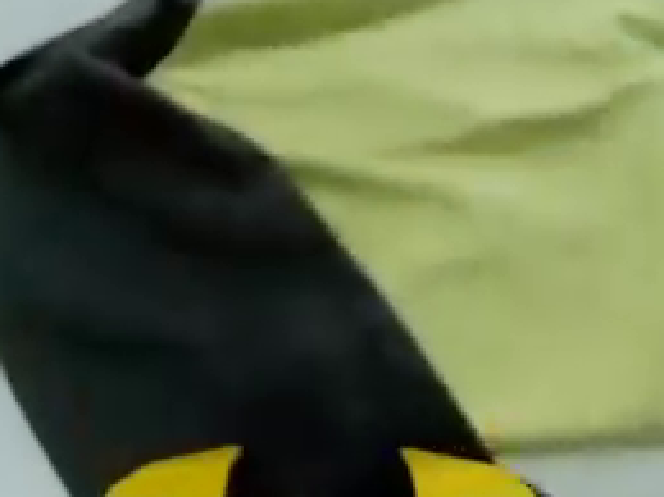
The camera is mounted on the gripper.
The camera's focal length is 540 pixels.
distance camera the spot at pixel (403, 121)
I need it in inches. Around 7.7 inches.
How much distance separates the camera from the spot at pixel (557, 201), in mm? Around 178 millimeters.
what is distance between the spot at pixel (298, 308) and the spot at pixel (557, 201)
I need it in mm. Around 101 millimeters.
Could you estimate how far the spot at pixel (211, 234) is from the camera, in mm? Around 145 millimeters.
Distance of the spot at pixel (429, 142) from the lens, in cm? Around 19.0 centimeters.
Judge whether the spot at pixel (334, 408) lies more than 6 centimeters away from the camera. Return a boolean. True
